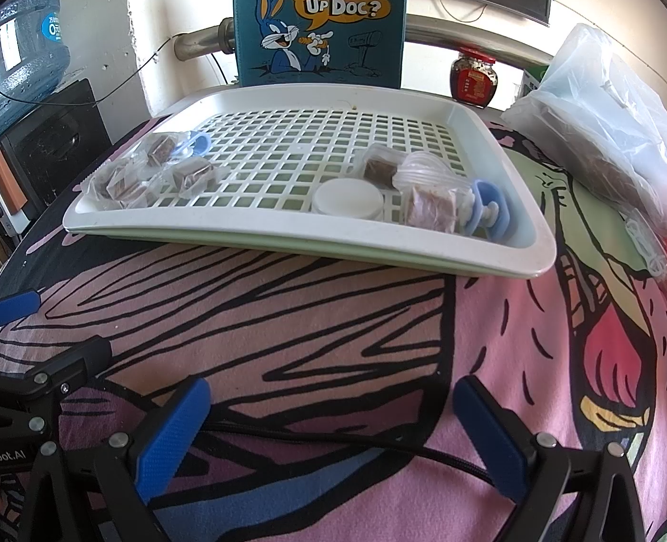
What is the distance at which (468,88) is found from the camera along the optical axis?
37.7cm

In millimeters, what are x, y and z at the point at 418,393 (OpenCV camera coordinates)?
(35, 50, 109)

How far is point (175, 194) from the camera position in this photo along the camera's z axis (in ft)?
0.582

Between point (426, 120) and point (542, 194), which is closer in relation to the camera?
point (542, 194)

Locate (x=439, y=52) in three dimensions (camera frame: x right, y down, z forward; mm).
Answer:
(253, -534, 527)

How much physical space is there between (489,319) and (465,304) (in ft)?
0.049

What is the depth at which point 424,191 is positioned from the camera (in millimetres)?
131

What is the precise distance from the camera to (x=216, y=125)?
274 mm

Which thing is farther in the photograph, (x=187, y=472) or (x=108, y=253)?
(x=108, y=253)

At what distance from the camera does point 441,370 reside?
115 mm

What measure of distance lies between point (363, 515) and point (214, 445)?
6.3cm

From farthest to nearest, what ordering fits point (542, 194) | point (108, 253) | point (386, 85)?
point (386, 85) → point (542, 194) → point (108, 253)

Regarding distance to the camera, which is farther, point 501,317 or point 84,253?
point 84,253

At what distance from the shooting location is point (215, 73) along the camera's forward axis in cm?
55.5

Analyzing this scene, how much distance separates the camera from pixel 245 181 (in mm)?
190

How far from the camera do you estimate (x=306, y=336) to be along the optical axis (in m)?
0.127

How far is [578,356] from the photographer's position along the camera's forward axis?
0.370 feet

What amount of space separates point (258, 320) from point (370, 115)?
24.9 centimetres

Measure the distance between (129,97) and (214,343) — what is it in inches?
20.93

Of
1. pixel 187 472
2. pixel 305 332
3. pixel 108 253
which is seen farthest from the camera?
pixel 108 253

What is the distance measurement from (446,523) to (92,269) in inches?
9.82

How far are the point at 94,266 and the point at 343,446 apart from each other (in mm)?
198

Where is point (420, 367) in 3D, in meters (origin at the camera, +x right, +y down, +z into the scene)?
(0.037, 0.041, 0.116)
